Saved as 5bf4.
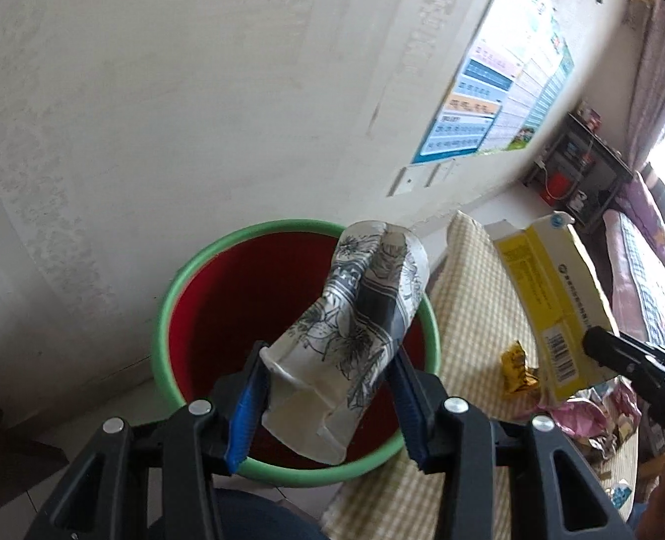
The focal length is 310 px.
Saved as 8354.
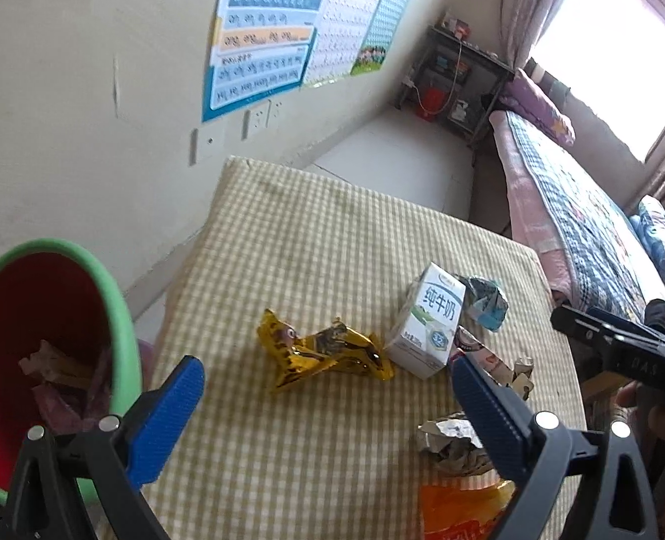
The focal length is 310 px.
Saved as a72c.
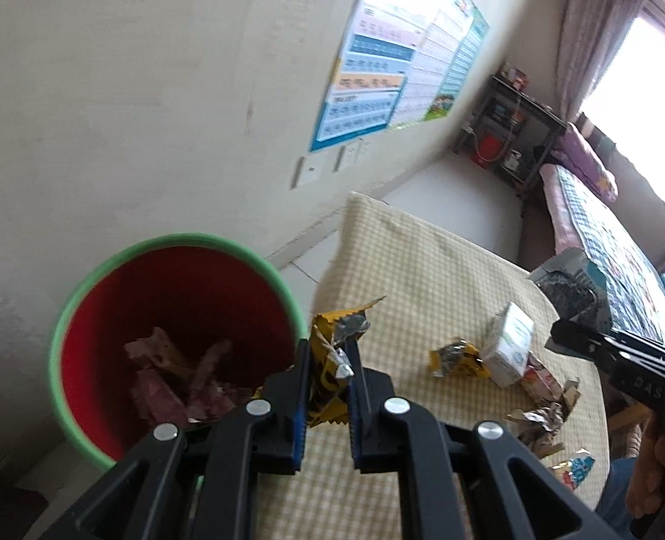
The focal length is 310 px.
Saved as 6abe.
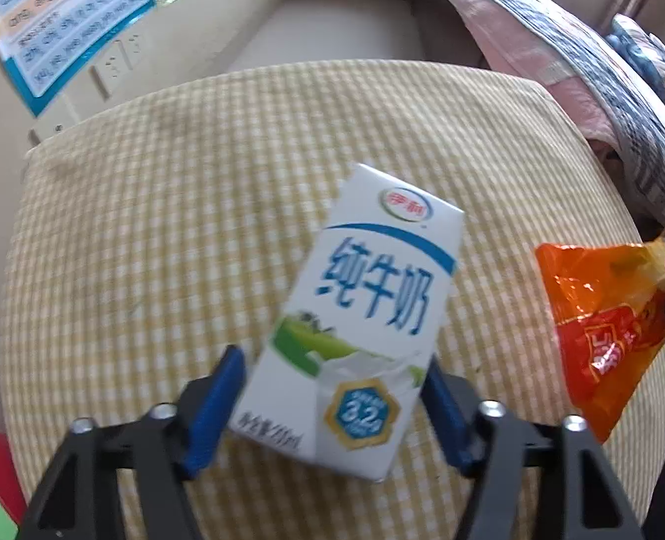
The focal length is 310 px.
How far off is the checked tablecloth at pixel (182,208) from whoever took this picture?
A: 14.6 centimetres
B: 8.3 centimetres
A
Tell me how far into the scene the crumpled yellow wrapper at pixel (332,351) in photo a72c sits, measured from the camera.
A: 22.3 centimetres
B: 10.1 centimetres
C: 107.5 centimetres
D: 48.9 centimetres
B
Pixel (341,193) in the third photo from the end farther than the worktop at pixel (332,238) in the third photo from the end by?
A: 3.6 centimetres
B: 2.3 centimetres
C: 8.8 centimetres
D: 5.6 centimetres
D
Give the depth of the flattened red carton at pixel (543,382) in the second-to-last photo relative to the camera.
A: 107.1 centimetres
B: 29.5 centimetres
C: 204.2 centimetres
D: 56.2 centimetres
B
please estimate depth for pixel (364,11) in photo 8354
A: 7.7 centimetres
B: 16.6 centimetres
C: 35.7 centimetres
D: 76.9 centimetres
D
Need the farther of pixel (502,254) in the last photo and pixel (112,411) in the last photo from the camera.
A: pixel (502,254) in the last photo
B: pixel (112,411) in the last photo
A
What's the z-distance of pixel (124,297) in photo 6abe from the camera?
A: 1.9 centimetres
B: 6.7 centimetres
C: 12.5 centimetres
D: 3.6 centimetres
C
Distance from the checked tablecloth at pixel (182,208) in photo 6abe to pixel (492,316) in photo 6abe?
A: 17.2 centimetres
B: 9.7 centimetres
A
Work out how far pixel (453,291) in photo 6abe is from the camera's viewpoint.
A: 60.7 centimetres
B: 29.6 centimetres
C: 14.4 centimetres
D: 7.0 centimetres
C
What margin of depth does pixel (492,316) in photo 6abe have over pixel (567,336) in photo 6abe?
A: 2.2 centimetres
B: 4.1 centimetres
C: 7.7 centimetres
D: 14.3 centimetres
B
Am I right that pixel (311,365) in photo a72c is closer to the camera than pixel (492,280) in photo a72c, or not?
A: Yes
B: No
A
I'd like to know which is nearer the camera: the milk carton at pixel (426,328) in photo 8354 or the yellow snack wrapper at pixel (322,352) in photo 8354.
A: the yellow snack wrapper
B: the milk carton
A
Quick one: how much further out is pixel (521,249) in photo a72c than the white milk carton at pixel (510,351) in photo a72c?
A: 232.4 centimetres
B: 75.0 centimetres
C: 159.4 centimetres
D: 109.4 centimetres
D
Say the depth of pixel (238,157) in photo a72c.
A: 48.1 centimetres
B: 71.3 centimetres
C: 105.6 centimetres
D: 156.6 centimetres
A
